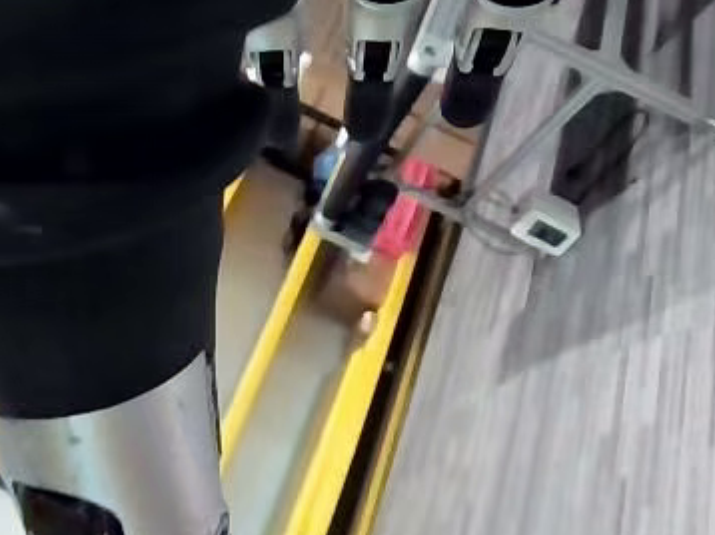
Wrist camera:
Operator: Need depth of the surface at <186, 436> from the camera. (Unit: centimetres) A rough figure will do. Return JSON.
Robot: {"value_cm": 8}
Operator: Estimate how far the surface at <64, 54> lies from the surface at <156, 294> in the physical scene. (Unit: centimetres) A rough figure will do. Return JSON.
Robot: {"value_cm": 3}
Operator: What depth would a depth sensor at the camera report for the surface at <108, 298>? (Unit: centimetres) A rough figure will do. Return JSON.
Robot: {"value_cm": 6}
